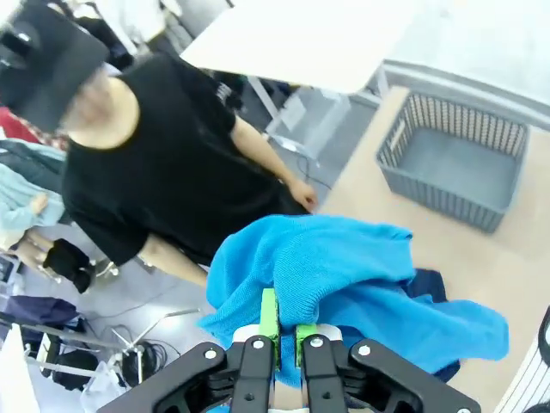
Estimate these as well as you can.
1. how far past pixel (x=259, y=181) is pixel (x=347, y=20), depth-wise
A. 29 centimeters
B. 15 centimeters
A.
2. Tell me if pixel (x=11, y=144) is farther away than pixel (x=90, y=372).
A. Yes
B. No
B.
3. Which is the closer of the two, pixel (x=196, y=151) or pixel (x=20, y=210)?
A. pixel (x=20, y=210)
B. pixel (x=196, y=151)
B.
4. Q: distance between pixel (x=196, y=151) and pixel (x=229, y=36)?
A. 54 centimeters
B. 111 centimeters
B.
5. Quick one: depth of pixel (x=229, y=36)?
A. 144 centimeters
B. 92 centimeters
A.
6. How far is pixel (x=347, y=20) away from pixel (x=259, y=181)?
A. 82 centimeters
B. 45 centimeters
C. 273 centimeters
D. 149 centimeters
A.
